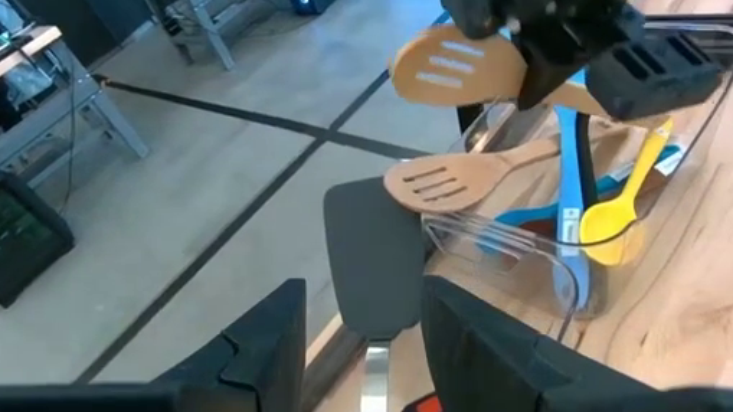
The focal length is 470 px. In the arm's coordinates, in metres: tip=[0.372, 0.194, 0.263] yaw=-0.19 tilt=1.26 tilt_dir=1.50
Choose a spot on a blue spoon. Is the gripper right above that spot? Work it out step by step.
Blue spoon: pixel (570, 200)
Spot straight below the gripper: below the picture
Gap right in the picture ≈ 0.123 m
Gap up in the picture ≈ 0.227 m
Picture right, in the arm's axes = (cos(yaw), sin(yaw)) = (cos(-0.19), sin(-0.19)) = (0.982, -0.189)
Picture up, in the arm's axes = (-sin(yaw), cos(yaw)) = (0.189, 0.982)
Move = gap right × picture right + gap up × picture up = 0.123 × (0.982, -0.189) + 0.227 × (0.189, 0.982) = (0.164, 0.200) m
New position = tip + move = (0.372, 0.194) + (0.164, 0.200) = (0.536, 0.394) m
Length of the move = √(0.164² + 0.200²) = 0.259 m
Lined up (within 0.02 m)? 0.259 ≥ 0.02, so no
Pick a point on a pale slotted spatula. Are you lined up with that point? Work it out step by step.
Pale slotted spatula: pixel (439, 182)
Spot straight below the gripper: below the picture
Gap right in the picture ≈ 0.027 m
Gap up in the picture ≈ 0.214 m
Picture right, in the arm's axes = (cos(yaw), sin(yaw)) = (cos(-0.19), sin(-0.19)) = (0.982, -0.189)
Picture up, in the arm's axes = (-sin(yaw), cos(yaw)) = (0.189, 0.982)
Move = gap right × picture right + gap up × picture up = 0.027 × (0.982, -0.189) + 0.214 × (0.189, 0.982) = (0.067, 0.205) m
New position = tip + move = (0.372, 0.194) + (0.067, 0.205) = (0.439, 0.399) m
Length of the move = √(0.067² + 0.205²) = 0.216 m
Lined up (within 0.02 m)? 0.216 ≥ 0.02, so no
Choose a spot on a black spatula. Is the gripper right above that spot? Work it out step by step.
Black spatula: pixel (375, 265)
Spot straight below the gripper: below the picture
Gap right in the picture ≈ -0.036 m
Gap up in the picture ≈ 0.176 m
Picture right, in the arm's axes = (cos(yaw), sin(yaw)) = (cos(-0.19), sin(-0.19)) = (0.982, -0.189)
Picture up, in the arm's axes = (-sin(yaw), cos(yaw)) = (0.189, 0.982)
Move = gap right × picture right + gap up × picture up = -0.036 × (0.982, -0.189) + 0.176 × (0.189, 0.982) = (-0.002, 0.180) m
New position = tip + move = (0.372, 0.194) + (-0.002, 0.180) = (0.370, 0.374) m
Length of the move = √((-0.002)² + 0.180²) = 0.180 m
Lined up (within 0.02 m)? 0.180 ≥ 0.02, so no
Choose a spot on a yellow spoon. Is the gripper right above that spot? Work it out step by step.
Yellow spoon: pixel (612, 213)
Spot straight below the gripper: below the picture
Gap right in the picture ≈ 0.145 m
Gap up in the picture ≈ 0.204 m
Picture right, in the arm's axes = (cos(yaw), sin(yaw)) = (cos(-0.19), sin(-0.19)) = (0.982, -0.189)
Picture up, in the arm's axes = (-sin(yaw), cos(yaw)) = (0.189, 0.982)
Move = gap right × picture right + gap up × picture up = 0.145 × (0.982, -0.189) + 0.204 × (0.189, 0.982) = (0.181, 0.173) m
New position = tip + move = (0.372, 0.194) + (0.181, 0.173) = (0.553, 0.367) m
Length of the move = √(0.181² + 0.173²) = 0.250 m
Lined up (within 0.02 m)? 0.250 ≥ 0.02, so no
